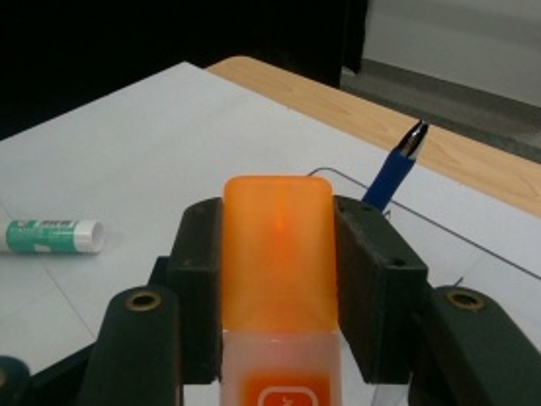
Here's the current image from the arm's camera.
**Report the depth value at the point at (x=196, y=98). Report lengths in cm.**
~50.6 centimetres

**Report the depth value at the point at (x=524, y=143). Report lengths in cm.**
~147.6 centimetres

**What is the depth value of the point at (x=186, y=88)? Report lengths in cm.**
~52.6 centimetres

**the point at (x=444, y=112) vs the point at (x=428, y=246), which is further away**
the point at (x=444, y=112)

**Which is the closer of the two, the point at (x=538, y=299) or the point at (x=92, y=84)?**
the point at (x=538, y=299)

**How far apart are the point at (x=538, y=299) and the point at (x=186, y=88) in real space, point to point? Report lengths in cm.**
~44.6 centimetres

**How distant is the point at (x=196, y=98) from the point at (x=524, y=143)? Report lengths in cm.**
~134.8 centimetres

